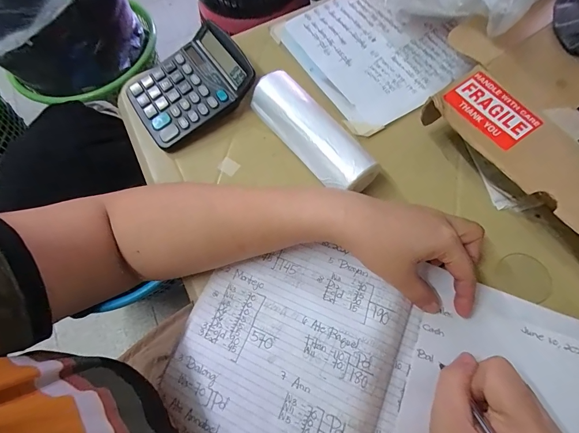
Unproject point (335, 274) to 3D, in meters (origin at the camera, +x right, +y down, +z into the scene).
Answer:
(0.044, 0.056, 0.307)

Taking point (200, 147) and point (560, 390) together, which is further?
point (200, 147)

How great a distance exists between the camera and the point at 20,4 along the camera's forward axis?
2.379ft

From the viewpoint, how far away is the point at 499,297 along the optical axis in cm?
29.6

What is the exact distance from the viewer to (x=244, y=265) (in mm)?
325

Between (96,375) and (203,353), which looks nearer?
(96,375)

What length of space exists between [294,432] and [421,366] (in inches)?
4.81

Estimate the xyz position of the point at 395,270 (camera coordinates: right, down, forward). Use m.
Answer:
(0.089, 0.045, 0.267)

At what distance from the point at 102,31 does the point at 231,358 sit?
3.307 feet

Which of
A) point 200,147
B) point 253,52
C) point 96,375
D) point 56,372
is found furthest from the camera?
point 253,52

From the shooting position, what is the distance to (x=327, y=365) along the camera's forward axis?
0.274 meters

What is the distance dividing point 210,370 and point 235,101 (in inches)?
11.35

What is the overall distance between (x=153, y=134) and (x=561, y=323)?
456 millimetres

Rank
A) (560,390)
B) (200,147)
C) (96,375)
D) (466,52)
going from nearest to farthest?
(96,375)
(560,390)
(466,52)
(200,147)

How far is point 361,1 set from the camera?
18.04 inches

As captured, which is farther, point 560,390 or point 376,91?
point 376,91

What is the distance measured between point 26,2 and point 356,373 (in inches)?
40.09

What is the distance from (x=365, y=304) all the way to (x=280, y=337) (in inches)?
3.24

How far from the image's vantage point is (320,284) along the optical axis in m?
0.305

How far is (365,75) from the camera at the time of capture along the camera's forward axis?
0.406 metres

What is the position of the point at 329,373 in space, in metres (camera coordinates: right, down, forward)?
(0.034, 0.133, 0.271)

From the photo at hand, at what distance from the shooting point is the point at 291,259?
0.321 m

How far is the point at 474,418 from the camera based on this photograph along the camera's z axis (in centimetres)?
21.8
